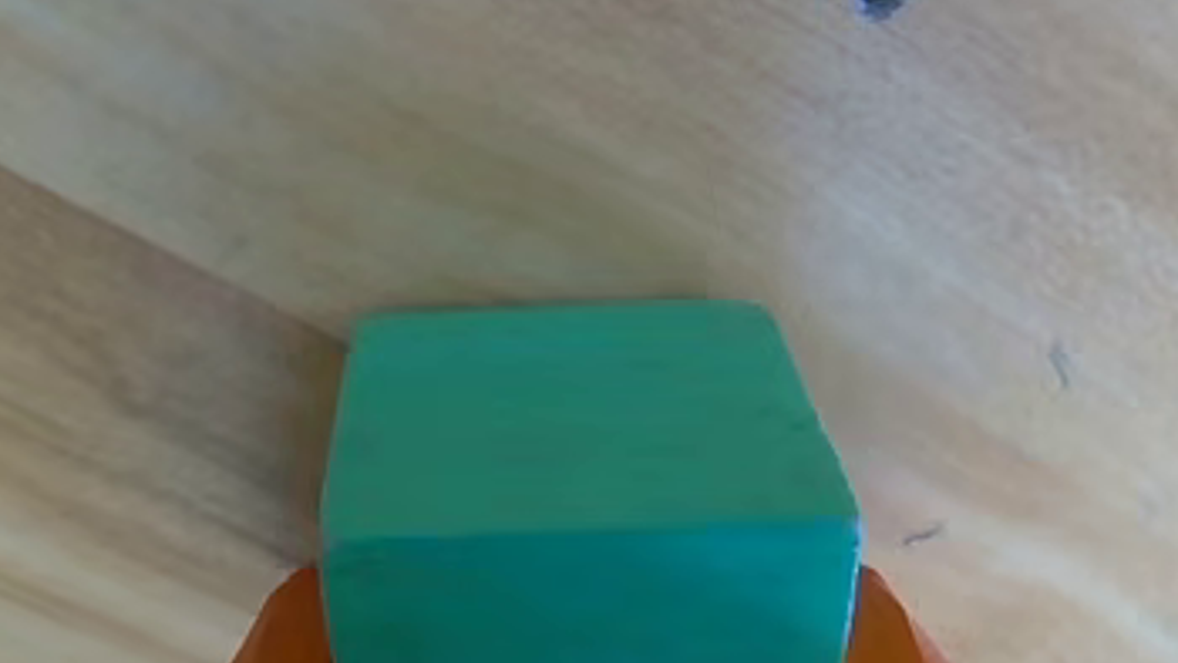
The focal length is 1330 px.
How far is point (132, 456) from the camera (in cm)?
14.1
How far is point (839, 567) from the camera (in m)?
0.101
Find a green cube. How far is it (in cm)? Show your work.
Position in the image: (577, 587)
Edge pixels: (325, 612), (856, 590)
Size in pixels = √((856 − 325)² + (612 − 590)²) = 531 px
True size ≈ 4.1 cm
Distance from the camera = focal length × true size / size in pixels = 1330 × 4.1 / 531 = 10.3 cm
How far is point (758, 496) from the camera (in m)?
0.102
